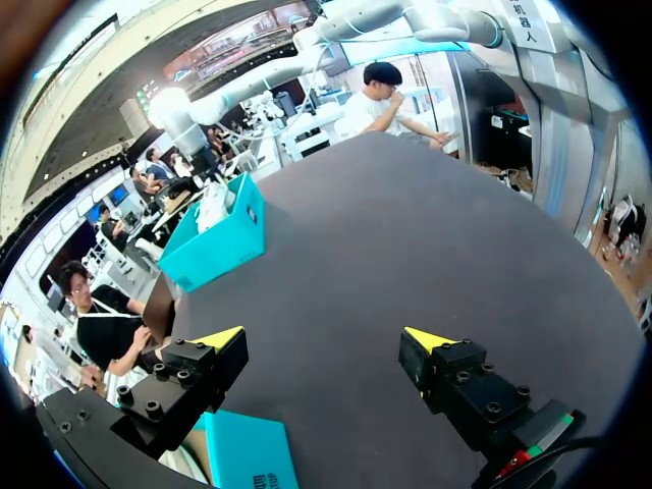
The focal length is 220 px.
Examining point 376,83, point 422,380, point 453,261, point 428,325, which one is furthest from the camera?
point 376,83

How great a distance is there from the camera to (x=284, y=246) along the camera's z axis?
21.27 inches

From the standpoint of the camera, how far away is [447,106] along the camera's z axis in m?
1.584

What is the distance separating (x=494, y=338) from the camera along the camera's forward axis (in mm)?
208

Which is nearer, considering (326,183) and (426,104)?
(326,183)

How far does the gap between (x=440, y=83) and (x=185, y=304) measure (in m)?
3.010

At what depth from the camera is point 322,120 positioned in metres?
1.822

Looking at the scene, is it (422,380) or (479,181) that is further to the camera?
(479,181)

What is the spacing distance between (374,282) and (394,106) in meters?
1.327

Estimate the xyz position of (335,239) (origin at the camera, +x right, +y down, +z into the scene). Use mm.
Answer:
(26, -21, 484)

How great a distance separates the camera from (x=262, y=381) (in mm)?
297

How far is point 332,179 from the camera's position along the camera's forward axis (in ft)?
2.357

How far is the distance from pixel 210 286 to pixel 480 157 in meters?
2.260

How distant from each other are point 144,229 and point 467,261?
129.37 inches

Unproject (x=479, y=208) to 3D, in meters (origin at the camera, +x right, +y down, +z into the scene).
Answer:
(0.340, -0.090, 0.379)

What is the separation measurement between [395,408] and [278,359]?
201 millimetres

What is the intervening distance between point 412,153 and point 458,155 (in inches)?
61.50

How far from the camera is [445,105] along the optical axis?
1.625m

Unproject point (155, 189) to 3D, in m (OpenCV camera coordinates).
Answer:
(-2.840, -1.001, 2.705)

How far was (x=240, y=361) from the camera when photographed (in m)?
0.096

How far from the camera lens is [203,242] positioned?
19.04 inches

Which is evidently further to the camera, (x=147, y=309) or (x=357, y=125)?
(x=357, y=125)

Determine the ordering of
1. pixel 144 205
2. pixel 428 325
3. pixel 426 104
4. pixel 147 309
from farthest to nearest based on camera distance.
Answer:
pixel 144 205 > pixel 426 104 > pixel 147 309 > pixel 428 325
